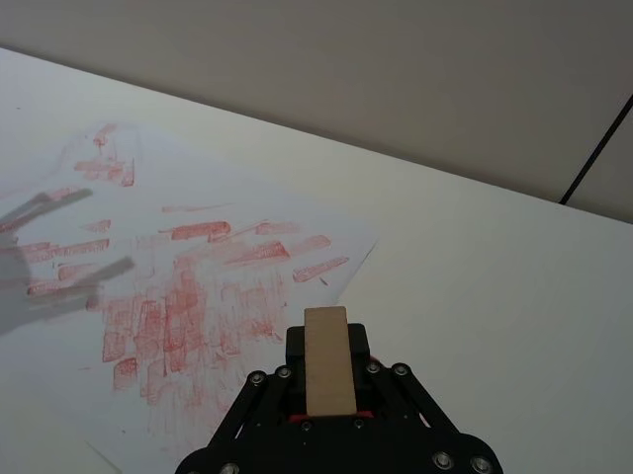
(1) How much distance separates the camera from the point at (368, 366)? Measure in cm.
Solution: Roughly 14.4 centimetres from the viewpoint.
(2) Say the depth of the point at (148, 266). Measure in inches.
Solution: That's 10.4 inches.
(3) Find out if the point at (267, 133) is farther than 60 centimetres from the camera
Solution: No.
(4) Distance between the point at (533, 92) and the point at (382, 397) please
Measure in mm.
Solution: I get 246 millimetres.
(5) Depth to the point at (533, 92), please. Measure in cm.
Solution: Roughly 27.0 centimetres.
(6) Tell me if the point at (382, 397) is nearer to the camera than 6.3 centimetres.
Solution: No.
